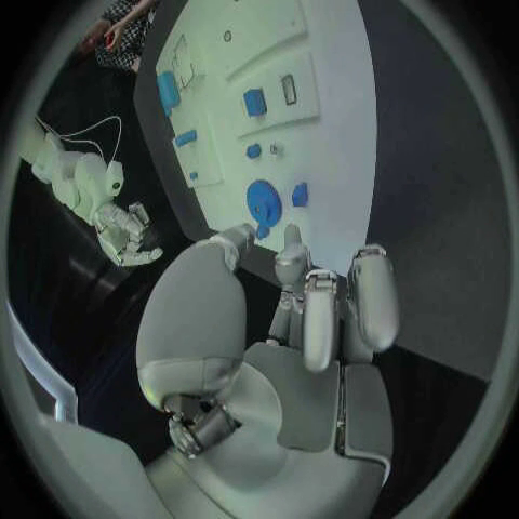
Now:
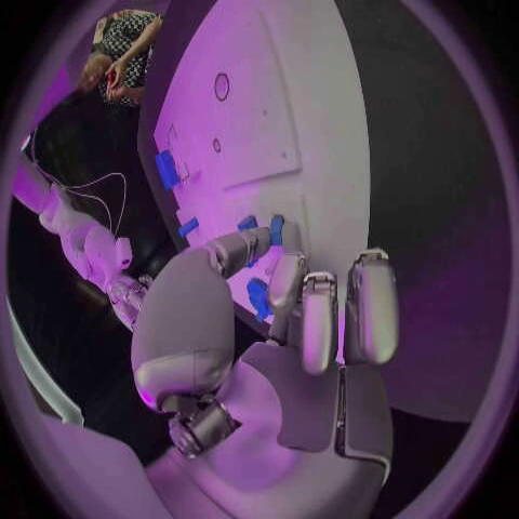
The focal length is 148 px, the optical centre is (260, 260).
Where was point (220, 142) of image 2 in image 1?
[231, 32]
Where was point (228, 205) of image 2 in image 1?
[233, 94]
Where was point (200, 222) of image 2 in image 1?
[199, 134]
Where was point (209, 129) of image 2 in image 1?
[221, 26]
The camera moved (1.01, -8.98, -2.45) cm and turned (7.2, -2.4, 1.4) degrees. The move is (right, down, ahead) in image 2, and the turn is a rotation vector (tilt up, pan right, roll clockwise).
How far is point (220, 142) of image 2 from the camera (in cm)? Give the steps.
In image 1: (231, 32)
Lens distortion: too large to triangulate
Depth ≈ 13.2 cm
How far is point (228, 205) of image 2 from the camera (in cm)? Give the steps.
In image 1: (233, 94)
Lens distortion: too large to triangulate
Depth ≈ 18.2 cm
